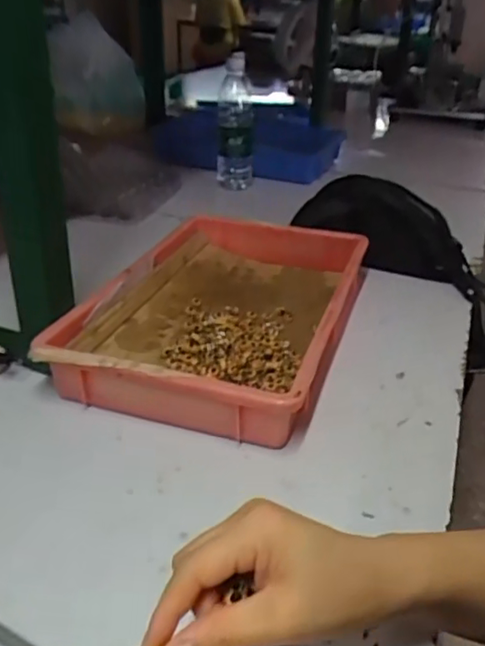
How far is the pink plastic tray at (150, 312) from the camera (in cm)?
62.9
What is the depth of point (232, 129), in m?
1.00
